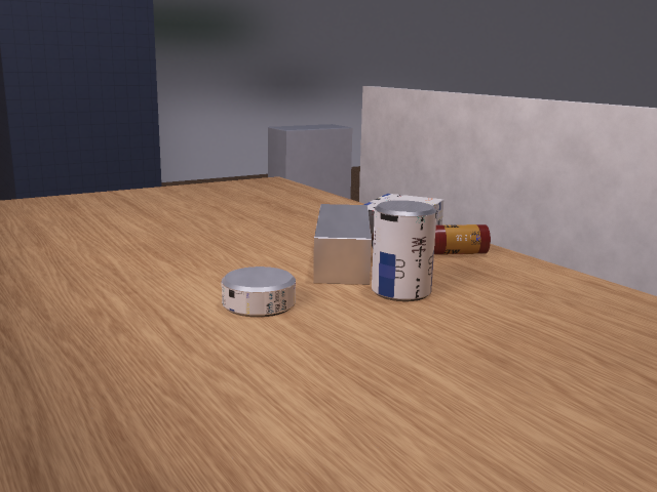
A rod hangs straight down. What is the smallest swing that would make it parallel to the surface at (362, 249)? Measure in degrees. 0
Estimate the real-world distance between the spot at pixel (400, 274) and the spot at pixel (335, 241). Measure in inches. 4.0
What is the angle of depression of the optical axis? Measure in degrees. 16
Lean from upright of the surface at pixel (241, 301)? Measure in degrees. 0
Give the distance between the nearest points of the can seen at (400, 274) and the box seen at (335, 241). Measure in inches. 0.3
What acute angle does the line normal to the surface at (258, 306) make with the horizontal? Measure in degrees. 0
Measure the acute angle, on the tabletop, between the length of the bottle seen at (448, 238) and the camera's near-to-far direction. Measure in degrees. 82
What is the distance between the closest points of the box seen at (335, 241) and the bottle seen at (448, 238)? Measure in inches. 2.5
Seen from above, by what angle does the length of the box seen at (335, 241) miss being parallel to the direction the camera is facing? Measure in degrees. 1
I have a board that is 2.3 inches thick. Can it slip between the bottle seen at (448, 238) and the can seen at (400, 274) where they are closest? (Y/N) Y
